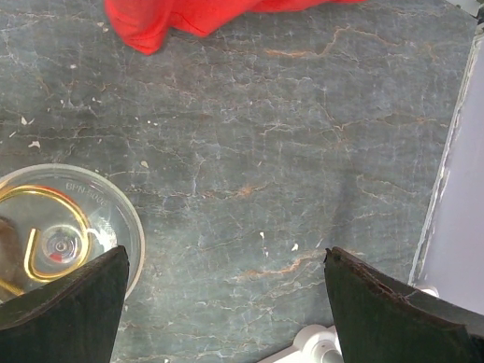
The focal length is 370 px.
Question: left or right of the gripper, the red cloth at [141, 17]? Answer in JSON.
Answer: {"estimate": "left"}

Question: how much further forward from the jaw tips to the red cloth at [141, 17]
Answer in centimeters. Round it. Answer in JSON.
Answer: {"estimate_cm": 26}

